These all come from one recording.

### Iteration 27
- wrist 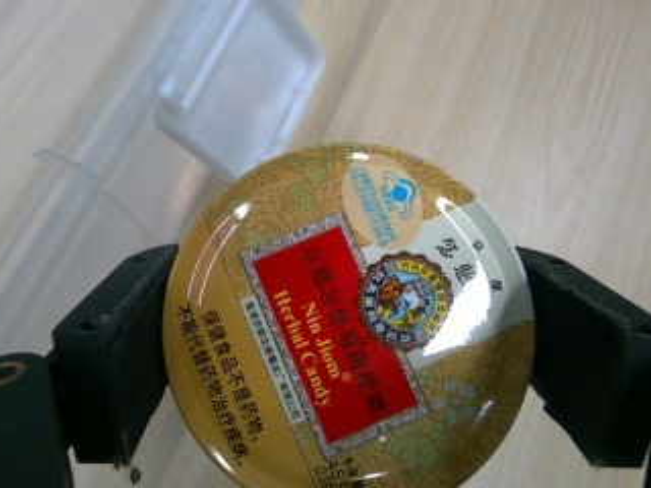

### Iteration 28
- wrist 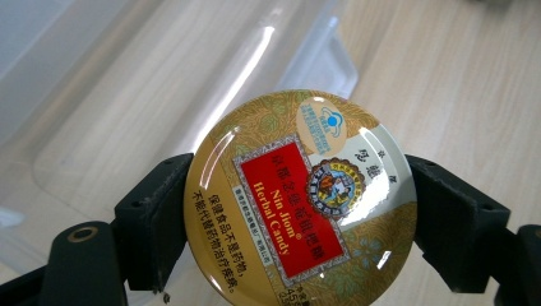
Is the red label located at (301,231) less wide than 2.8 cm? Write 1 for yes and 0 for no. 1
